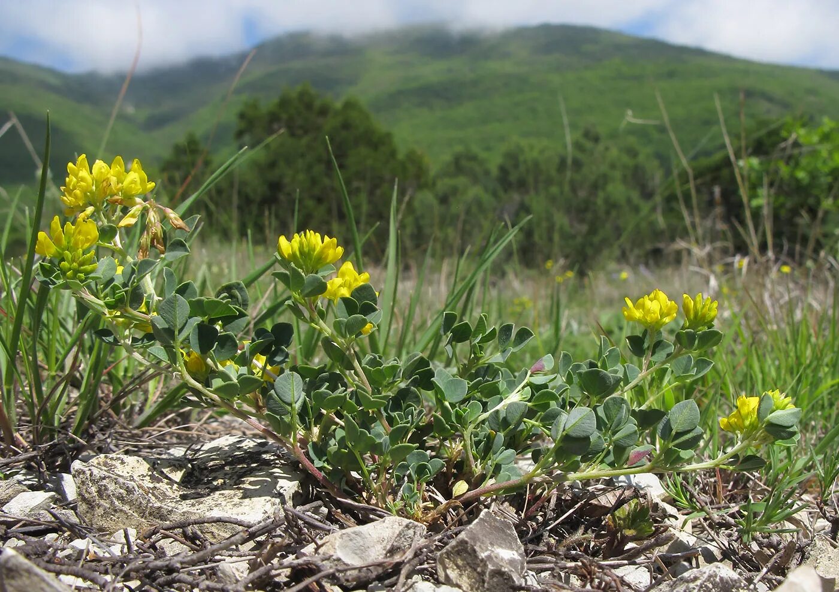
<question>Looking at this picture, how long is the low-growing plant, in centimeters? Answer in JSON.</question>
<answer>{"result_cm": 26.6}</answer>
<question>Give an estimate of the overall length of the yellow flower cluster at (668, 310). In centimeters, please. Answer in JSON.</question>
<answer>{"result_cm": 3.5}</answer>
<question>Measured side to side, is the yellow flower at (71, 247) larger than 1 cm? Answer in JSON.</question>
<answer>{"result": true}</answer>
